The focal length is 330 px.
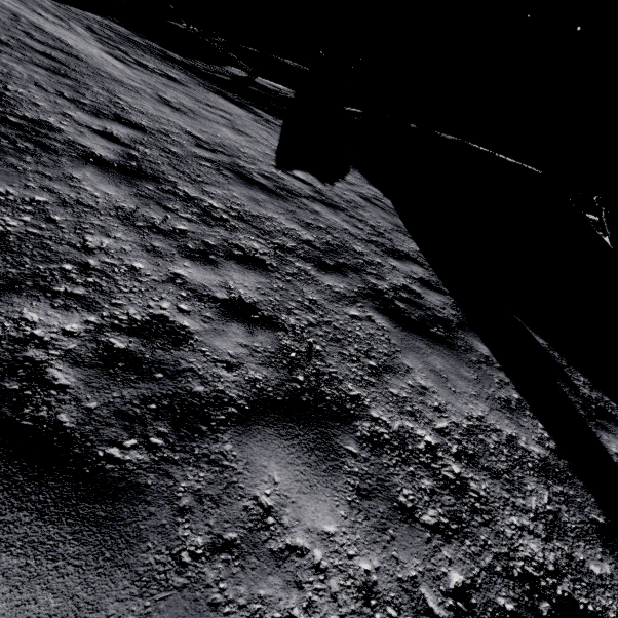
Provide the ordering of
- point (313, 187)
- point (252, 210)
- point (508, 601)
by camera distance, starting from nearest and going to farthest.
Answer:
point (508, 601) < point (252, 210) < point (313, 187)

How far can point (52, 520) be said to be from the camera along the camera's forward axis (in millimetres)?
1487

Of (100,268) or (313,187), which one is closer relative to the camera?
(100,268)

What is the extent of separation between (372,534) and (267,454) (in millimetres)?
824

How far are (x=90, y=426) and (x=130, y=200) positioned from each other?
120 inches

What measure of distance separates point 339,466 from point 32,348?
215 cm

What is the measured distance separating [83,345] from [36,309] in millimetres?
445

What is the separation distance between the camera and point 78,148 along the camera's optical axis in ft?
14.8

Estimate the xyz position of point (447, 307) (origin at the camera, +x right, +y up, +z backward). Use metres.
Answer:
(2.40, 0.02, -5.66)

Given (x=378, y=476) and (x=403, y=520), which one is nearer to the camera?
(x=403, y=520)

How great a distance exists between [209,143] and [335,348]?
616 centimetres

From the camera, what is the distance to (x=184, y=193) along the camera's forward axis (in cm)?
478

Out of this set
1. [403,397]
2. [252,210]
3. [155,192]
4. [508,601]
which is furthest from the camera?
[252,210]

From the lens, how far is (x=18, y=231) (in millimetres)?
2832

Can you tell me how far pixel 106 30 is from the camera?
1494cm

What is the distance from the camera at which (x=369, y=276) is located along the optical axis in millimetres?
5251

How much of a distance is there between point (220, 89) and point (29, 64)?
10.1 metres

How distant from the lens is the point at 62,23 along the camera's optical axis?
10851mm

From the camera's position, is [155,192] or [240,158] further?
[240,158]

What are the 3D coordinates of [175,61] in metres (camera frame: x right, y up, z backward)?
(-6.42, 11.91, -16.19)

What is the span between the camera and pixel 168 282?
312 centimetres

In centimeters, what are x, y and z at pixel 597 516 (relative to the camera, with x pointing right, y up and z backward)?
(278, -200, -306)

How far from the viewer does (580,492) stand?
10.6 feet
